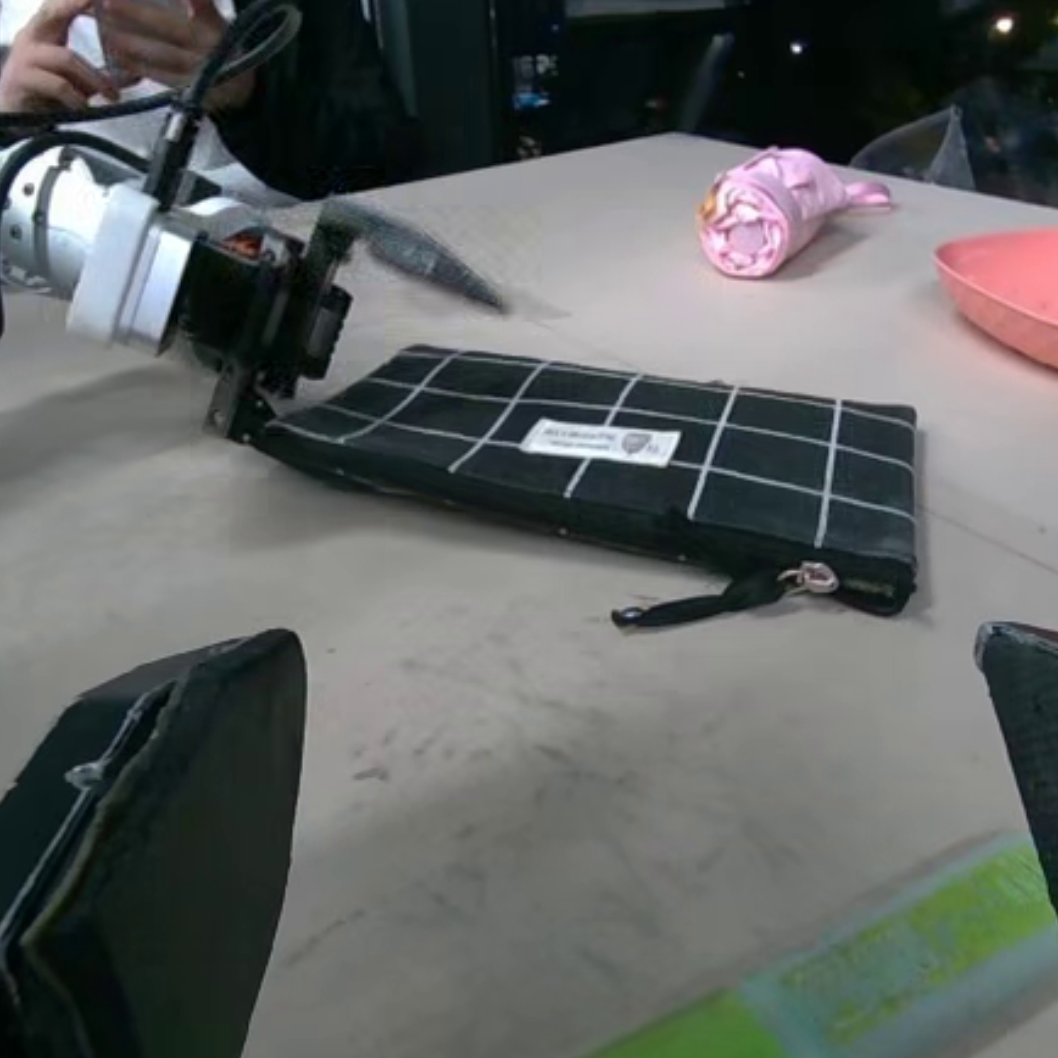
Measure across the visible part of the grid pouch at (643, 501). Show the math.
Real size ≈ 23.0 cm
Endpoints: (267, 453), (915, 537)
Size in pixels = √((915 − 267)² + (537 − 453)²) = 653 px
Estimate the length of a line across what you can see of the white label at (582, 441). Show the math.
Real size ≈ 5.5 cm
Endpoints: (528, 436), (676, 450)
Size in pixels = √((676 − 528)² + (450 − 436)²) = 149 px
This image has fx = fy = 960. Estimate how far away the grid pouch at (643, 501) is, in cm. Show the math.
Distance from the camera = focal length × real size ÷ size in pixels = 960 × 23.0 ÷ 653 = 33.8 cm
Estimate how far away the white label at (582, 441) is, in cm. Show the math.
Distance from the camera = focal length × real size ÷ size in pixels = 960 × 5.5 ÷ 149 = 35.4 cm
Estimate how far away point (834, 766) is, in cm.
23.4
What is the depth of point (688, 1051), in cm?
17.3
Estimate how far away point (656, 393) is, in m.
0.392
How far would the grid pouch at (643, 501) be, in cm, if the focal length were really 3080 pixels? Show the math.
Distance from the camera = focal length × real size ÷ size in pixels = 3080 × 23.0 ÷ 653 = 108.5 cm
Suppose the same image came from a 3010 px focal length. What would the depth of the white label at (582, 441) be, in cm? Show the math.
Distance from the camera = focal length × real size ÷ size in pixels = 3010 × 5.5 ÷ 149 = 111.1 cm
